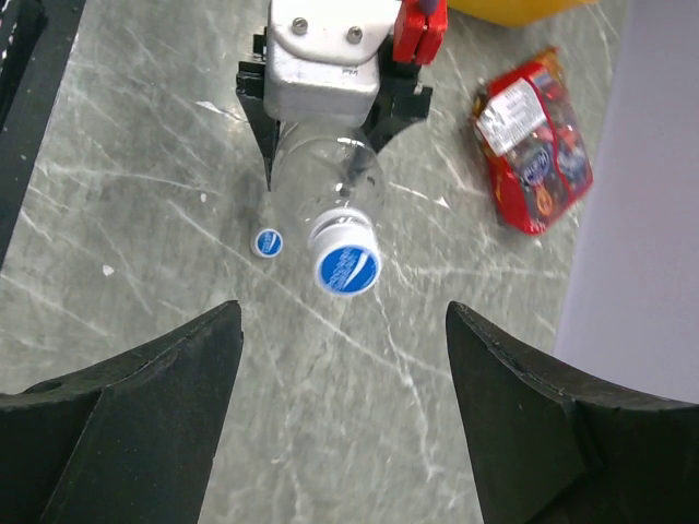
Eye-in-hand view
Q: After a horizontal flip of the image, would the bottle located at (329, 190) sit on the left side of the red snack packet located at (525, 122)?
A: no
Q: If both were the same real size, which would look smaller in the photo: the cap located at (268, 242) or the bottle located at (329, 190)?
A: the cap
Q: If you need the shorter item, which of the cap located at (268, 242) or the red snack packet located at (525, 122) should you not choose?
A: the red snack packet
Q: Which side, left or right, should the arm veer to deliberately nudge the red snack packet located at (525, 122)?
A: right
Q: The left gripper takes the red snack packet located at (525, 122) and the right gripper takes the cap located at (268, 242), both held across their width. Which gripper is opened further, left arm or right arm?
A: left arm
